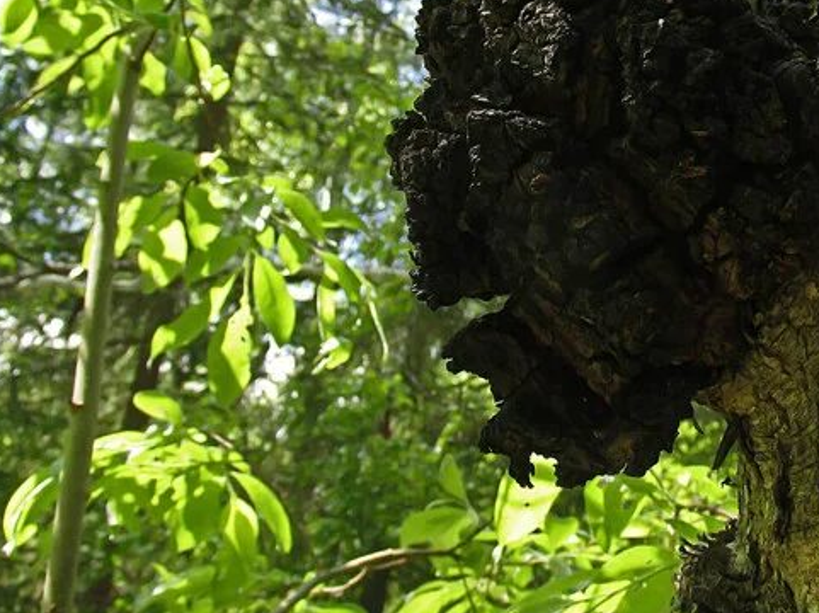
The width across the green leaf located at column 232, row 355 works out to 2.9 cm.
A ruler laid along the green leaf located at column 232, row 355 would read about 7.0 cm.
